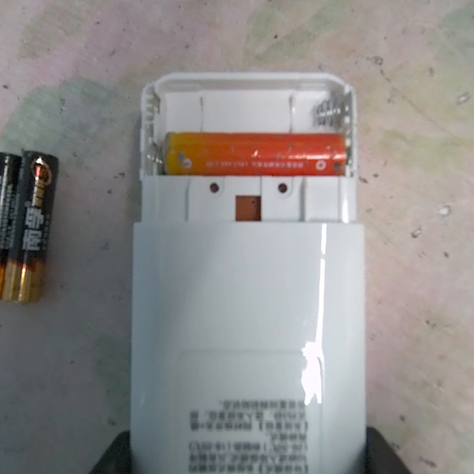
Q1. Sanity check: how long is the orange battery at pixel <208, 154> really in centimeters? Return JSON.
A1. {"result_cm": 4.4}

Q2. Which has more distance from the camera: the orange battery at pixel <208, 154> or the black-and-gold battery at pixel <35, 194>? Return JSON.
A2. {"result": "black-and-gold battery"}

